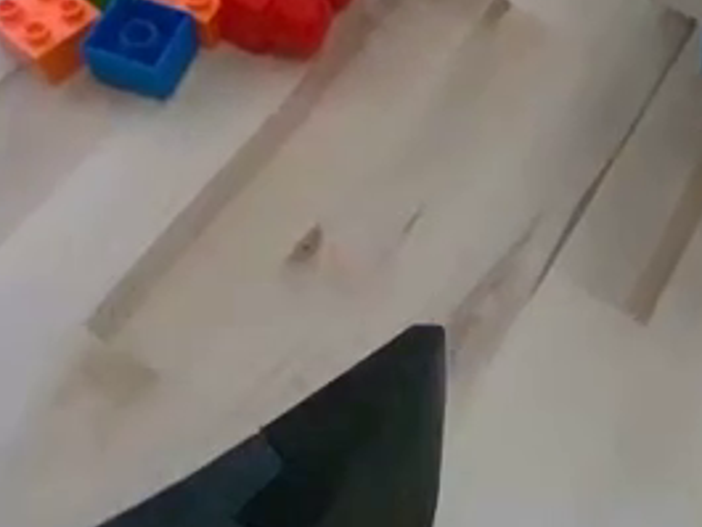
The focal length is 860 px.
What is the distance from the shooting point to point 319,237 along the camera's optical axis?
0.340m

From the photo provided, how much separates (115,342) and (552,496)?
0.163 metres

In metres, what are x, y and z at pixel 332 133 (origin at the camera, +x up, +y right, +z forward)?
(0.054, -0.006, 0.360)

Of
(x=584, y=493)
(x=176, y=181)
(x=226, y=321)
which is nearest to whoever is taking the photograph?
(x=584, y=493)

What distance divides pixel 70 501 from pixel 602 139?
24.0 centimetres

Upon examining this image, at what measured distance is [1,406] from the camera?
1.045 feet

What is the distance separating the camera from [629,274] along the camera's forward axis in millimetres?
329

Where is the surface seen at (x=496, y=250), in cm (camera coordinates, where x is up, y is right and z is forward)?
(0.5, 5.8, 33.6)

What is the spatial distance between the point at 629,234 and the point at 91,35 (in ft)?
0.741

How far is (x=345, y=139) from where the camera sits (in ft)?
1.176

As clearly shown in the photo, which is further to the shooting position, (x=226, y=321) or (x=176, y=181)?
(x=176, y=181)

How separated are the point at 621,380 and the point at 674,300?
41 millimetres

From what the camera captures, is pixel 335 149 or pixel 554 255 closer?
pixel 554 255

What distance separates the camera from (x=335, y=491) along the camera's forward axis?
68 mm

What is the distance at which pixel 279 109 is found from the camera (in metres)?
0.365

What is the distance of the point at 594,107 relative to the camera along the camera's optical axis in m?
0.363

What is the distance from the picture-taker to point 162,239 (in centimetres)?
34.3

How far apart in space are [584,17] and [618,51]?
24mm

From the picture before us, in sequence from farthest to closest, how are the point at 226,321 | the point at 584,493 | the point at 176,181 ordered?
the point at 176,181
the point at 226,321
the point at 584,493

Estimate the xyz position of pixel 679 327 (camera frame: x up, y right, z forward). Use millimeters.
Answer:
(-25, 128, 319)

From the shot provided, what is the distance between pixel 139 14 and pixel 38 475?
0.180 metres

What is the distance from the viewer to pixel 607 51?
0.375 meters

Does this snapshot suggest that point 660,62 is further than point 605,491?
Yes
